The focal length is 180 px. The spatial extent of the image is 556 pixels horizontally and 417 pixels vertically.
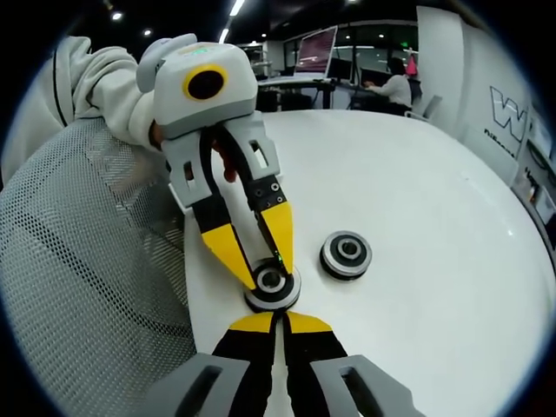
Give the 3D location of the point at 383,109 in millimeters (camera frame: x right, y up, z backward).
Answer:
(1156, 1245, -1538)

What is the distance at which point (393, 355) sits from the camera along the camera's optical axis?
9.1cm

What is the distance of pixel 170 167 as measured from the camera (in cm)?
11.6

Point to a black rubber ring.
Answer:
(327,259)

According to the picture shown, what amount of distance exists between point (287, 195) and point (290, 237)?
10.4 cm

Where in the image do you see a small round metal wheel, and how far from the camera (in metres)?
[271, 285], 0.121 metres

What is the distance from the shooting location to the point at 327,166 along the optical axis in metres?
0.263

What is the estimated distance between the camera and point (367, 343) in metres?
0.102

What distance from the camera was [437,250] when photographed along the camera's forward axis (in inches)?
5.95

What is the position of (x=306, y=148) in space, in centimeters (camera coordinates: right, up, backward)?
(4.6, 12.9, -30.8)

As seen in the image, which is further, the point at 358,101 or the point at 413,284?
the point at 358,101

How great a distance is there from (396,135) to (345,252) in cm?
46.4

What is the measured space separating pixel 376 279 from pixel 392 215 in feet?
0.305

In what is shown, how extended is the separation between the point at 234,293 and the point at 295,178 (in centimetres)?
16.6

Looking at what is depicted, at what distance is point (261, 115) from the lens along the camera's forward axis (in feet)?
0.443

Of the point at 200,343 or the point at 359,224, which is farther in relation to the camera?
the point at 359,224

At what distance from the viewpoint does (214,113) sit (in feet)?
0.359

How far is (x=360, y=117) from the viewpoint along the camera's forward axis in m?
0.505

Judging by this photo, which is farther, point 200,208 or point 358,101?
point 358,101
